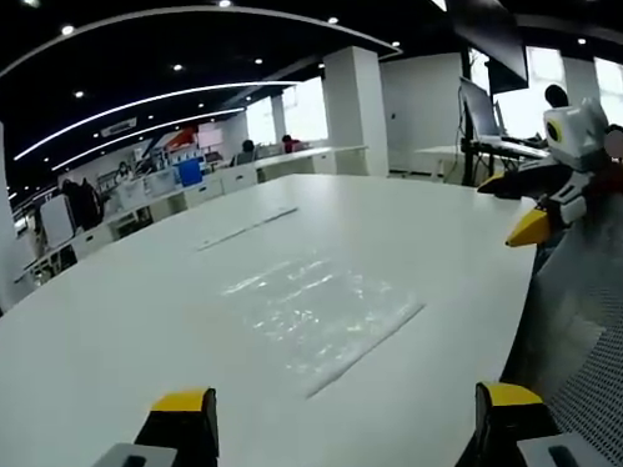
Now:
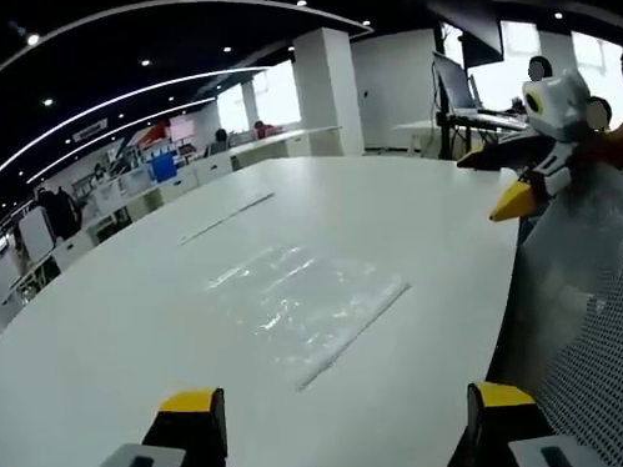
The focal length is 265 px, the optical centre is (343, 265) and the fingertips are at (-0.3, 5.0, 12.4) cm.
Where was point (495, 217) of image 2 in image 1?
[510, 243]
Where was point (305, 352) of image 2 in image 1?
[317, 362]
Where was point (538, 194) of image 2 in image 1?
[554, 221]
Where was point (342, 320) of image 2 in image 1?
[356, 334]
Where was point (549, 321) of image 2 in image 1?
[559, 354]
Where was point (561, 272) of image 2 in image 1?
[573, 302]
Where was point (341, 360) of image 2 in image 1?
[352, 371]
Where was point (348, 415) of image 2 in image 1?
[355, 424]
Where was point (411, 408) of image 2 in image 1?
[418, 422]
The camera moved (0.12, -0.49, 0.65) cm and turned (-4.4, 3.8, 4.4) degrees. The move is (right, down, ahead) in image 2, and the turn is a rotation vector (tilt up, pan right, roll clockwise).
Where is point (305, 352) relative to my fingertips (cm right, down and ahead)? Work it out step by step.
In image 1: (317, 362)
Lens distortion: too large to triangulate
Depth by eye ≈ 23.0 cm
Right of the camera ≈ -3.5 cm
Down from the camera ≈ 7.9 cm
From the fingertips = (right, down, depth) − fingertips = (-3.5, 7.9, 23.0) − (-0.3, 5.0, 12.4) = (-3.2, 2.9, 10.6) cm
Would the fingertips close on that exact spot? no
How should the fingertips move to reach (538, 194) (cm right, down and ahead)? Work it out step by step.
In image 1: (554, 221)
Lens distortion: too large to triangulate
Depth by eye ≈ 19.0 cm
Right of the camera ≈ 18.1 cm
Down from the camera ≈ -6.6 cm
From the fingertips = (right, down, depth) − fingertips = (18.1, -6.6, 19.0) − (-0.3, 5.0, 12.4) = (18.4, -11.6, 6.6) cm
Would the fingertips close on that exact spot? no
